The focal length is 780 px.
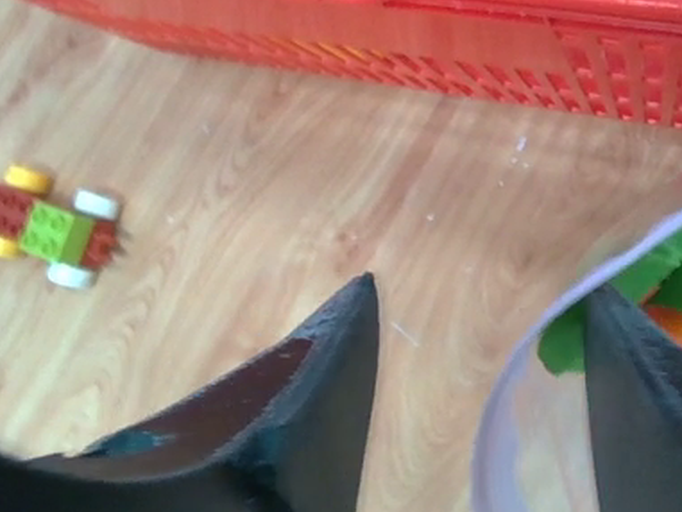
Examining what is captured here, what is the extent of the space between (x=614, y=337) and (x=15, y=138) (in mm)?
580

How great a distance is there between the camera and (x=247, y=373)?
0.10m

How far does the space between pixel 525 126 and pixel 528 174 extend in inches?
1.16

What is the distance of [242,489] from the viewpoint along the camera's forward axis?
6.7cm

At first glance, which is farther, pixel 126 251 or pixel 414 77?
pixel 126 251

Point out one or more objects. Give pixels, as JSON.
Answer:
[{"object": "pinkish zipper", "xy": [514, 373]}]

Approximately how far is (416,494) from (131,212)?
10.64 inches

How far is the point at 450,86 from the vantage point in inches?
17.03

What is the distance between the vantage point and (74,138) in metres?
0.59

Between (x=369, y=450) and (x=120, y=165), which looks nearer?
(x=369, y=450)

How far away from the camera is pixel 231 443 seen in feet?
0.25

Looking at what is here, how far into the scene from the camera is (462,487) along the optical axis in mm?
440

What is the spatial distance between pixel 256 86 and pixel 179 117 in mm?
61

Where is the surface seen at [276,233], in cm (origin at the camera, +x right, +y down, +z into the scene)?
(-3.8, -1.5, 50.9)

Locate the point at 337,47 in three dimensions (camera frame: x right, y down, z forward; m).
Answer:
(-0.001, -0.104, 0.385)

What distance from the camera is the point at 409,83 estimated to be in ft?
1.45

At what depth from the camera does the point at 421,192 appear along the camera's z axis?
1.539 ft

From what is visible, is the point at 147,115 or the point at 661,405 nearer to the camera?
the point at 661,405
